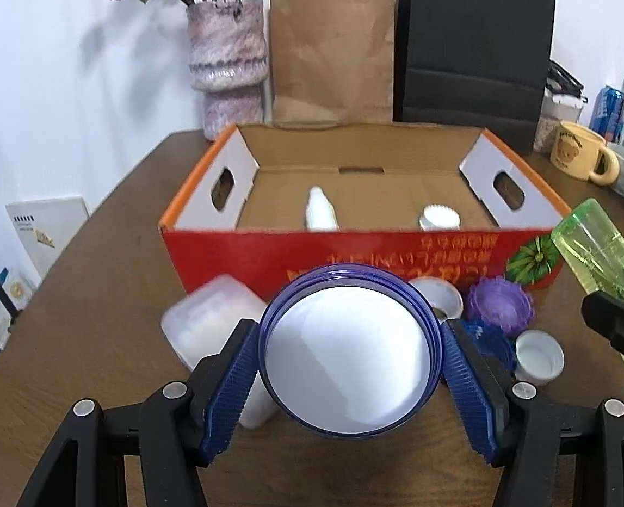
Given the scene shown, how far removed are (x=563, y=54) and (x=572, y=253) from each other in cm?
65.1

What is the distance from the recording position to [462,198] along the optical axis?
0.368m

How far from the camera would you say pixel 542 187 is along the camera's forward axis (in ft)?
0.845

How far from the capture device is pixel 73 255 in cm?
31.0

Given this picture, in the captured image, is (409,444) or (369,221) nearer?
(409,444)

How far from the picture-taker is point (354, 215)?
0.346 m

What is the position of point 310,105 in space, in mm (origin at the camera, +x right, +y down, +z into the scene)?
(-7, -245, 519)

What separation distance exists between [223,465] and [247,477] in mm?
16

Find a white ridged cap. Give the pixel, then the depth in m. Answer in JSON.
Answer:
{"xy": [438, 217], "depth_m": 0.311}

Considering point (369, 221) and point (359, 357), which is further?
point (369, 221)

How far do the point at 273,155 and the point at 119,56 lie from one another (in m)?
0.455

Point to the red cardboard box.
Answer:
(351,255)

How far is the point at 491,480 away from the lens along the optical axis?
139mm

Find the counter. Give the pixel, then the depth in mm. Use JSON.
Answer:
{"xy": [95, 283], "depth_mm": 278}

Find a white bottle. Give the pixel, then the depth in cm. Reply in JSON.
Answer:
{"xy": [320, 209], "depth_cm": 30.7}

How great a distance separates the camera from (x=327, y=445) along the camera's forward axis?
6.70 inches

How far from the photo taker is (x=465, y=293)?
249 millimetres

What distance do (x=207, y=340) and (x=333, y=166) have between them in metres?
0.300

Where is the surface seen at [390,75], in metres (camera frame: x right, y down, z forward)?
(0.121, -0.286, 0.475)

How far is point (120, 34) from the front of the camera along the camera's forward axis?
48.4 cm

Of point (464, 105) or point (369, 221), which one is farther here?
point (464, 105)
